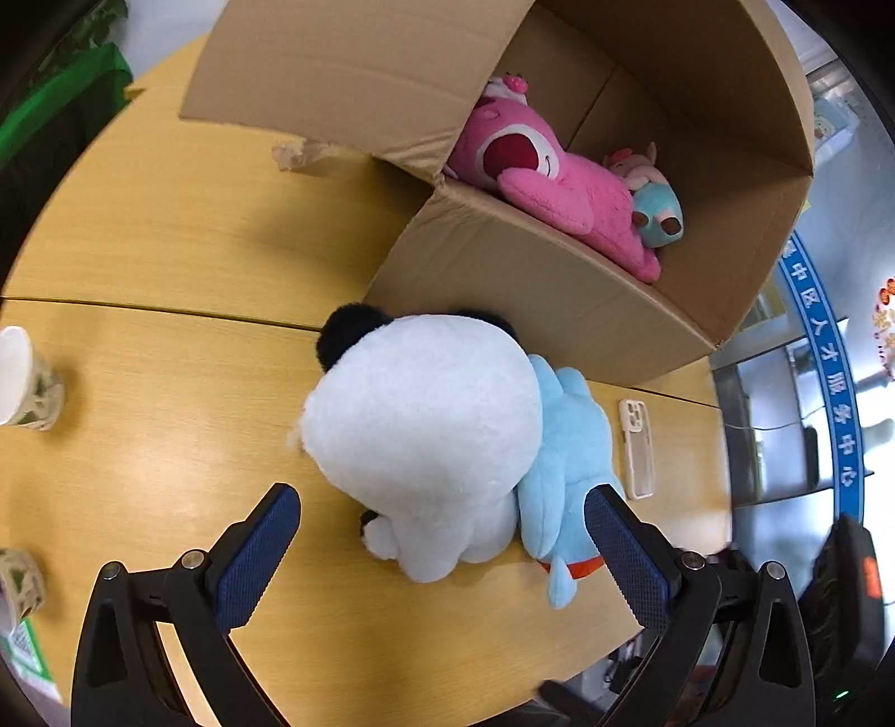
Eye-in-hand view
Q: In the real world, how wide is the white plush located at (424, 423) in centimeters? Return JSON.
A: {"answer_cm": 13.8}
Q: The pink plush bear located at (508, 152) or the white plush located at (424, 423): which one is nearer the camera? Return JSON.
A: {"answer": "white plush"}
Q: Depth to the light blue plush located at (573, 460), please. (Unit: centimeters) Return JSON.
A: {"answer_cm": 27.0}
